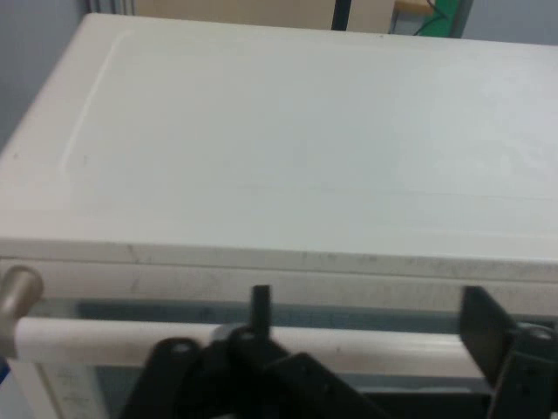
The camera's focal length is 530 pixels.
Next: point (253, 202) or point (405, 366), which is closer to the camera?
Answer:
Point (405, 366).
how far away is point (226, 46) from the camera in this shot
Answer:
18.8 inches.
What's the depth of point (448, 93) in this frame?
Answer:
17.4 inches.
